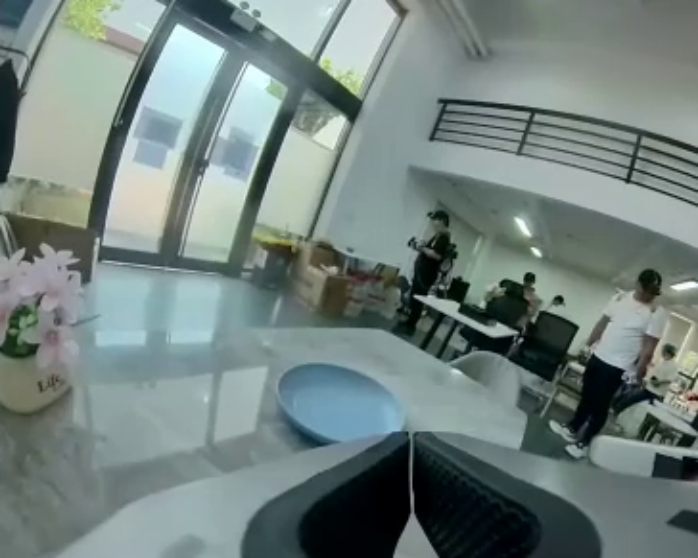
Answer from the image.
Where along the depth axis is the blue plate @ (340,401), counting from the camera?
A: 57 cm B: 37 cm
A
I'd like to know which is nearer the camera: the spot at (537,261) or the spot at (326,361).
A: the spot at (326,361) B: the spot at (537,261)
A
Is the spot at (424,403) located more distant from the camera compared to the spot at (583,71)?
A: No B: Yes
A
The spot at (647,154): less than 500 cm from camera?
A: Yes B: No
A
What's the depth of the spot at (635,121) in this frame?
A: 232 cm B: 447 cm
A
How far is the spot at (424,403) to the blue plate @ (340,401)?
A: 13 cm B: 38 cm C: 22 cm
C
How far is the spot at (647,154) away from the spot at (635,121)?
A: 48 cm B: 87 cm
A
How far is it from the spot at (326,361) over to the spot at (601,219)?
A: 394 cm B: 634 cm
A
